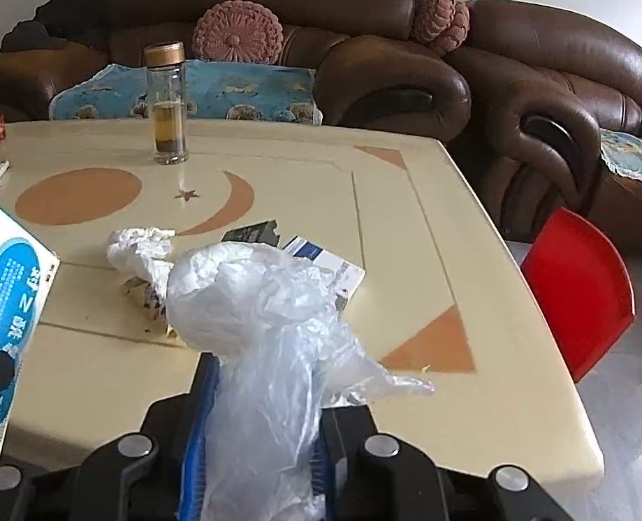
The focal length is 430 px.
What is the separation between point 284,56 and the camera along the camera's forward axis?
158.0 centimetres

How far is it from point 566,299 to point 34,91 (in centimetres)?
168.2

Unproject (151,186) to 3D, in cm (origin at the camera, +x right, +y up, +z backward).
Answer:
(-25.4, 11.4, -60.8)

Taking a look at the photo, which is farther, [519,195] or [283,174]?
[519,195]

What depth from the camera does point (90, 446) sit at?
0.26m

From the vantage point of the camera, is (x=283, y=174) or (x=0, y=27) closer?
(x=283, y=174)

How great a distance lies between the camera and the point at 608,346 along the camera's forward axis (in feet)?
1.60

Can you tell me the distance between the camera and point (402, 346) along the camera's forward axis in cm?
39.4

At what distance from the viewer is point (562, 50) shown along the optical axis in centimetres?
160.3

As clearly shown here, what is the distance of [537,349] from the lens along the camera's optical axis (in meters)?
0.40

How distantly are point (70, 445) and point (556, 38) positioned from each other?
7.211 feet

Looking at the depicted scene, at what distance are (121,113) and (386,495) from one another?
4.675 feet

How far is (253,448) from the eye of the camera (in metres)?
0.09

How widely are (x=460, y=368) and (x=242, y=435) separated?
0.33 meters

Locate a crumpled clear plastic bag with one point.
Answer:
(263,346)

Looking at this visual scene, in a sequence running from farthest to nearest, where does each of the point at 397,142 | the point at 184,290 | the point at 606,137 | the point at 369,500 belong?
the point at 606,137 > the point at 397,142 > the point at 184,290 > the point at 369,500

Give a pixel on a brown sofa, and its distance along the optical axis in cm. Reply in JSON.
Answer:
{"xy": [333, 66], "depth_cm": 128.4}

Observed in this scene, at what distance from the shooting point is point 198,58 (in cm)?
152.2

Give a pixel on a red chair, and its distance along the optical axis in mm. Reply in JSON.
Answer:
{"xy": [581, 297], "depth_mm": 575}

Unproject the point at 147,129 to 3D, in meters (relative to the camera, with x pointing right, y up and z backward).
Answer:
(-0.360, 0.279, -0.821)
